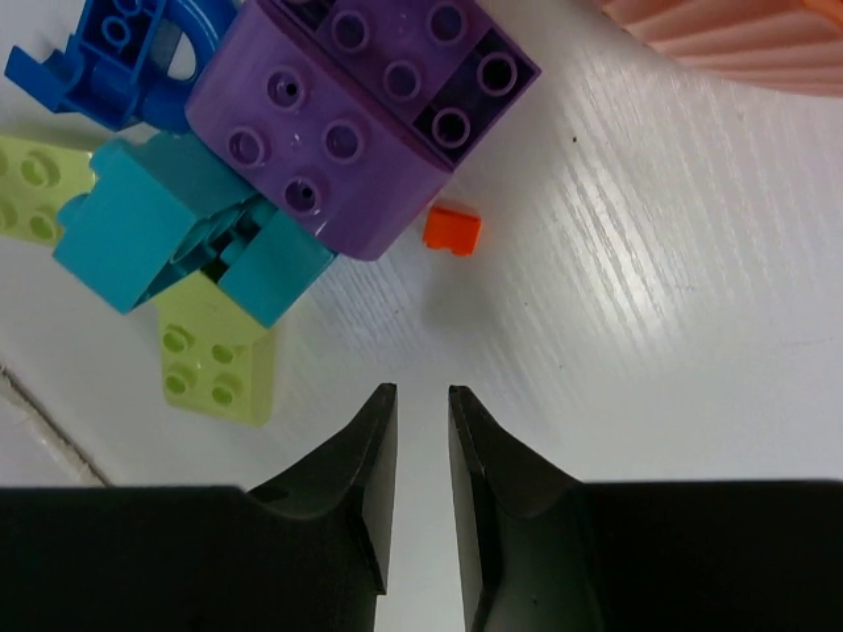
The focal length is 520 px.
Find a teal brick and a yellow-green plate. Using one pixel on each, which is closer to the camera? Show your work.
Teal brick: pixel (171, 231), depth ≈ 10.2 cm
Yellow-green plate: pixel (217, 362), depth ≈ 16.4 cm
Compare the depths: 10.2 < 16.4
Closer: teal brick
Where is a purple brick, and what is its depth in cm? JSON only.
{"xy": [356, 119], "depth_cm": 11.2}
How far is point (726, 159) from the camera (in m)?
0.141
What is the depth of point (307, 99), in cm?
11.1
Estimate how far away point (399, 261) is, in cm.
16.5
